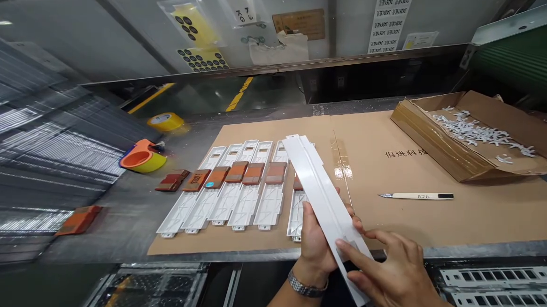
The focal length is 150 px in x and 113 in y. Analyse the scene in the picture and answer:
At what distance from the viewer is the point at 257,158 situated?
49.8cm

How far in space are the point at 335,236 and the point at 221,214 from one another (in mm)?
297

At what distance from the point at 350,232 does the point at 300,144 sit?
0.203 m

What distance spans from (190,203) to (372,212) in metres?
0.457

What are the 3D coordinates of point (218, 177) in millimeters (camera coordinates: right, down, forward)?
(-143, 88, 472)

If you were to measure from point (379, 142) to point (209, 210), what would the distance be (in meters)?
0.532

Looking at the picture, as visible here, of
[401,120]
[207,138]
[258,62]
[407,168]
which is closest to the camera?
[407,168]

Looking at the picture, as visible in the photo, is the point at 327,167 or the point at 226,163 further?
the point at 226,163

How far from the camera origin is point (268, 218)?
355 mm

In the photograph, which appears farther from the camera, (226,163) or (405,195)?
(226,163)

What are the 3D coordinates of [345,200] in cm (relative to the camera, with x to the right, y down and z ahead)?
(16.8, 14.8, 32.1)

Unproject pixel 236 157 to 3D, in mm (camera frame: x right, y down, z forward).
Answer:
(-108, 18, 532)

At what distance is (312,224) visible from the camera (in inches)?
8.13

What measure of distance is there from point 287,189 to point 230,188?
16.6cm

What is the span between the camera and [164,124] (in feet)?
2.593

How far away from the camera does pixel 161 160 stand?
25.60 inches

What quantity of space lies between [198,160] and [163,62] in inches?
17.84

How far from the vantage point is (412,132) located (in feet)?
1.168

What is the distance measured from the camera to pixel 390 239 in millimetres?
155

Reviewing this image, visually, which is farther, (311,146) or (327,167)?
(327,167)

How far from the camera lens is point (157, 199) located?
20.89 inches

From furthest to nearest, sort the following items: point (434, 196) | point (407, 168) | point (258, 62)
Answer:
1. point (258, 62)
2. point (407, 168)
3. point (434, 196)

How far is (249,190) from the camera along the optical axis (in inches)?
16.84
